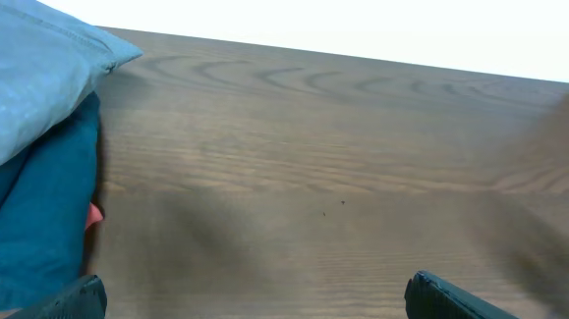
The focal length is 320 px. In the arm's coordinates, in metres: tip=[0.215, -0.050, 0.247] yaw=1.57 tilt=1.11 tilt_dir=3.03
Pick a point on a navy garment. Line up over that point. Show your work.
Navy garment: pixel (33, 216)
Spot straight below the gripper: below the picture
Error right in the picture: about -0.160 m
Error up in the picture: about 0.109 m
Picture right, in the arm's axes = (cos(yaw), sin(yaw)) = (cos(1.57), sin(1.57)) = (0.001, 1.000)
Picture up, in the arm's axes = (-sin(yaw), cos(yaw)) = (-1.000, 0.001)
Move = error right * picture right + error up * picture up = -0.160 * (0.001, 1.000) + 0.109 * (-1.000, 0.001) = (-0.109, -0.160) m
Target = tip + move = (0.215, -0.050) + (-0.109, -0.160) = (0.106, -0.210) m
Distance to move = sqrt((-0.109)^2 + (-0.160)^2) = 0.194 m
Lined up already (within 0.02 m)? 0.194 >= 0.02, so no
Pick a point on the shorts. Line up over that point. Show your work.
Shorts: pixel (9, 89)
Spot straight below the gripper: below the picture
Error right in the picture: about -0.192 m
Error up in the picture: about 0.192 m
Picture right, in the arm's axes = (cos(yaw), sin(yaw)) = (cos(1.57), sin(1.57)) = (0.001, 1.000)
Picture up, in the arm's axes = (-sin(yaw), cos(yaw)) = (-1.000, 0.001)
Move = error right * picture right + error up * picture up = -0.192 * (0.001, 1.000) + 0.192 * (-1.000, 0.001) = (-0.192, -0.192) m
Target = tip + move = (0.215, -0.050) + (-0.192, -0.192) = (0.023, -0.242) m
Distance to move = sqrt((-0.192)^2 + (-0.192)^2) = 0.272 m
Lined up already (within 0.02 m)? 0.272 >= 0.02, so no
